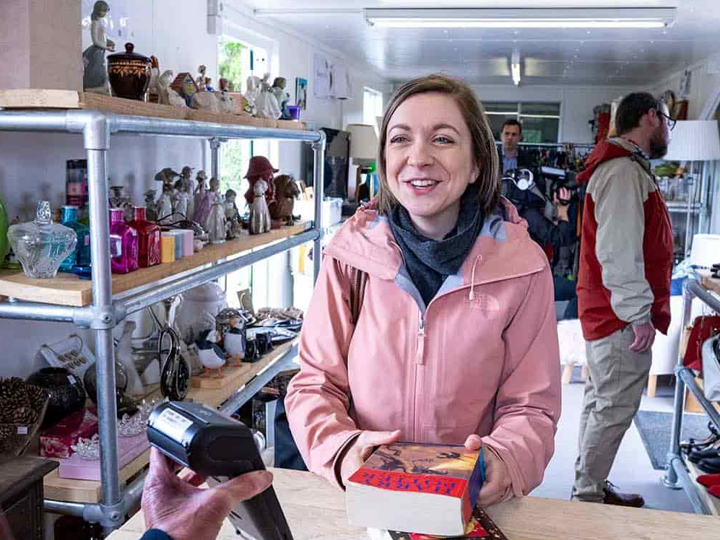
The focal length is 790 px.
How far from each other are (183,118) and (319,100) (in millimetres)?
4626

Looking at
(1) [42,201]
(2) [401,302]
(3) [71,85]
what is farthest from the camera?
(1) [42,201]

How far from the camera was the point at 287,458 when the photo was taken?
6.51ft

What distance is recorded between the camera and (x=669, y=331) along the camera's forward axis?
17.9 ft

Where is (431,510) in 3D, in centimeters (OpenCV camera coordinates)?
(9, 31, 102)

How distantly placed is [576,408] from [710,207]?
2711 millimetres

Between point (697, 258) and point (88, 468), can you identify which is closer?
point (88, 468)

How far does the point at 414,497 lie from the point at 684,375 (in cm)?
335

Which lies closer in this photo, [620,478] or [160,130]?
[160,130]

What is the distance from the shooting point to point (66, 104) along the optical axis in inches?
83.2

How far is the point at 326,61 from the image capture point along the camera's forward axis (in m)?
7.42

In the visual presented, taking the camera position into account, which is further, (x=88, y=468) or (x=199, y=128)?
(x=199, y=128)

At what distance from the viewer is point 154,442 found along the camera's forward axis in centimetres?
83

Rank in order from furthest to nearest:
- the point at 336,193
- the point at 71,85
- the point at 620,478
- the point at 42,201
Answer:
the point at 336,193, the point at 620,478, the point at 42,201, the point at 71,85

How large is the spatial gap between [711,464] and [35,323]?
3.06 meters

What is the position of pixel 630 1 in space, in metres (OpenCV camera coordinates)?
(1.59, -1.58, 4.67)

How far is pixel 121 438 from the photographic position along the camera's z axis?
2.70 meters

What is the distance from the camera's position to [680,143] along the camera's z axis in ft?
21.2

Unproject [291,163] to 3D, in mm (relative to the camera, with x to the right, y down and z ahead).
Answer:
(-515, -799, 5962)

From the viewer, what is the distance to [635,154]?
122 inches

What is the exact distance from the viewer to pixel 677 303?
5.44m

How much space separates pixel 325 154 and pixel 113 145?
369 centimetres

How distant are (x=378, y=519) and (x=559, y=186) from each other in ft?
17.2
